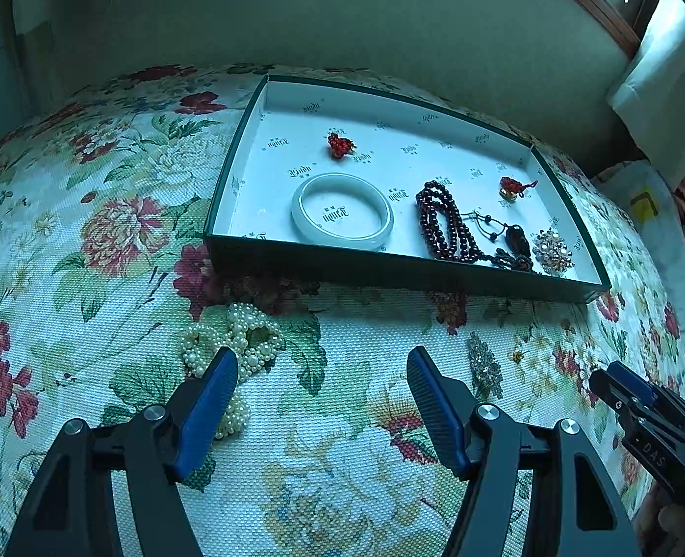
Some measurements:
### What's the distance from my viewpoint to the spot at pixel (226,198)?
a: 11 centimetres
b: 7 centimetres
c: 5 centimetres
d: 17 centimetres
d

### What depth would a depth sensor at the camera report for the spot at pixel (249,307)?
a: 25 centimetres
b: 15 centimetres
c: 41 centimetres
b

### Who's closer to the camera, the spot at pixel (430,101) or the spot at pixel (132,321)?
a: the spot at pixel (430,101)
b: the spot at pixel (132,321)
b

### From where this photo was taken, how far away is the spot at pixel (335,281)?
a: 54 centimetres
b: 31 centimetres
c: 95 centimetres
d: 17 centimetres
d

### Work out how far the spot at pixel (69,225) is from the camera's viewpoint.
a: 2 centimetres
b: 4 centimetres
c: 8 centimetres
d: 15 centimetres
d

